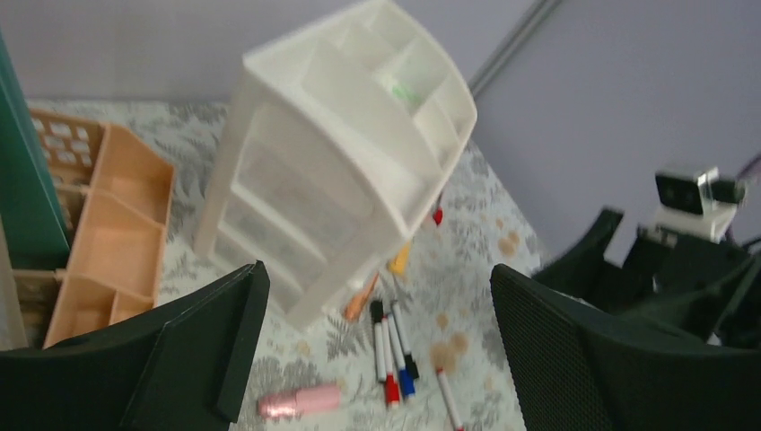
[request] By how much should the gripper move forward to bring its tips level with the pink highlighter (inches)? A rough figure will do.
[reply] 1
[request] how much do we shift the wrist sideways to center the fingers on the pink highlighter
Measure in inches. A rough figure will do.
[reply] 3 left
